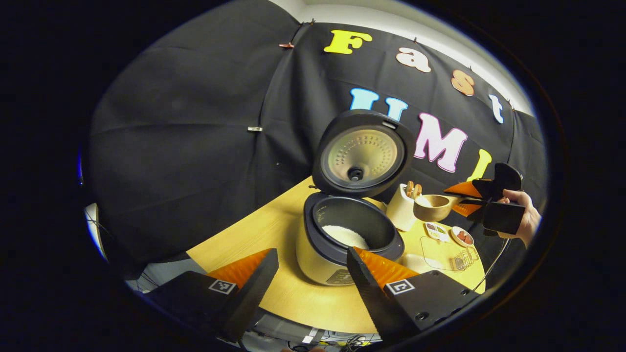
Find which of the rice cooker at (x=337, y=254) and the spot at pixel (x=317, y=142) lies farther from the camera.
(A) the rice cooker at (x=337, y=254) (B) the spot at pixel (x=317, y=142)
B
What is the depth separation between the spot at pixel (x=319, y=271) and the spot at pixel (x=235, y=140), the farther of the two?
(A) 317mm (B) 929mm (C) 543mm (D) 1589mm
C
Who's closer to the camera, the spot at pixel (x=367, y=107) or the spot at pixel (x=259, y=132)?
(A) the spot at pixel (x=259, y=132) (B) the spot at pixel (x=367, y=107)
B
